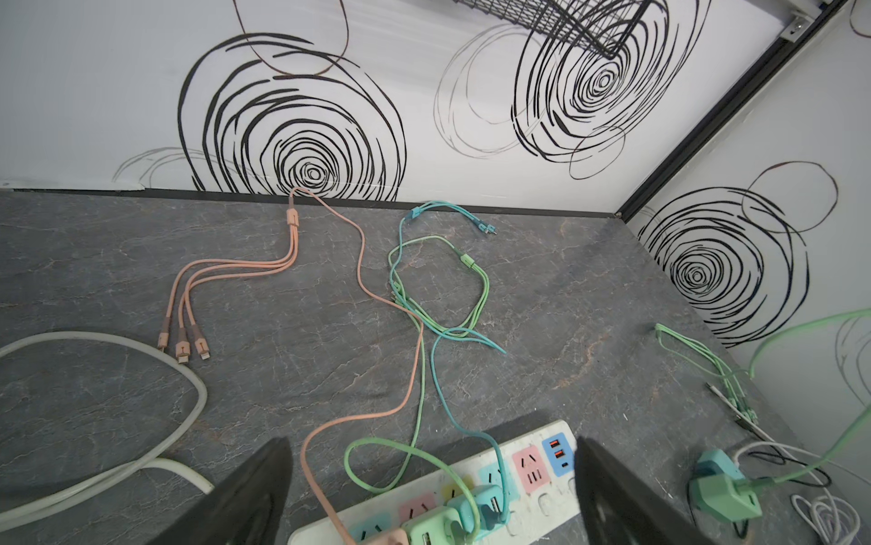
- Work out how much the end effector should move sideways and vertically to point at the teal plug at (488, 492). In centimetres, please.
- right by 4.8 centimetres, down by 17.3 centimetres
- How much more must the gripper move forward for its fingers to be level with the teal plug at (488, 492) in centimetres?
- 8.8 centimetres
